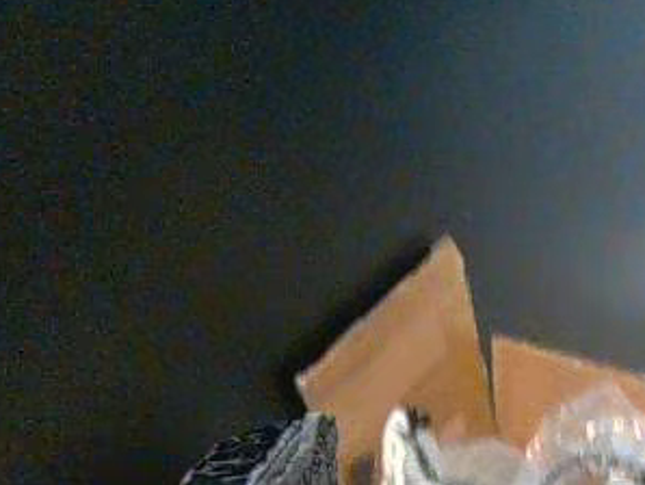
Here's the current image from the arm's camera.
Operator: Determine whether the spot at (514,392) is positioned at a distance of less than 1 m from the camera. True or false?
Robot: true
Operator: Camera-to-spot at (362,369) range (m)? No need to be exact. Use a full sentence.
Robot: From where the picture was taken, the spot at (362,369) is about 0.48 m away.
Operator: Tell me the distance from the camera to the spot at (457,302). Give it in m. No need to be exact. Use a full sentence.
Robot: The camera's distance to the spot at (457,302) comes out to 0.54 m.
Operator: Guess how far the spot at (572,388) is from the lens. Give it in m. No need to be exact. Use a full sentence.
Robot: The camera depth at the spot at (572,388) is 0.56 m.
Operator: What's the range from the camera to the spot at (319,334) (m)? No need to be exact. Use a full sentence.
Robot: As far as I can tell, the spot at (319,334) is 0.47 m from the camera.
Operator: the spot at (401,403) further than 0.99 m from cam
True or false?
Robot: false
